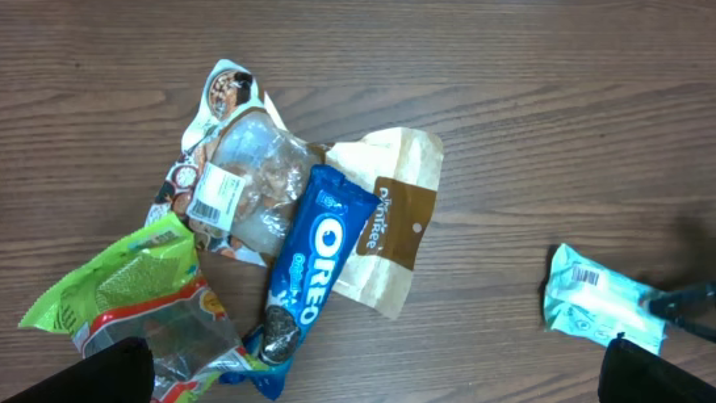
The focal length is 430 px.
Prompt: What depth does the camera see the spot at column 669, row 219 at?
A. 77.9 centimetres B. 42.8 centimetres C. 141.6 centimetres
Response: B.

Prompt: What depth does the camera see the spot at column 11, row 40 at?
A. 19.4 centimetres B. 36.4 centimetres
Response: B.

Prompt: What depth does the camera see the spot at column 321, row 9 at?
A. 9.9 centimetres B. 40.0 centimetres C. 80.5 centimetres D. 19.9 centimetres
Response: B.

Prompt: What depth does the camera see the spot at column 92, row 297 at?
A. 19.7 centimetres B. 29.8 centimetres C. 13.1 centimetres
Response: B.

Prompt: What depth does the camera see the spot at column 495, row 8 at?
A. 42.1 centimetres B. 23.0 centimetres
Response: A.

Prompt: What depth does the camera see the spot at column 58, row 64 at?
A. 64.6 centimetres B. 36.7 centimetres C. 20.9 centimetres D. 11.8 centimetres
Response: B.

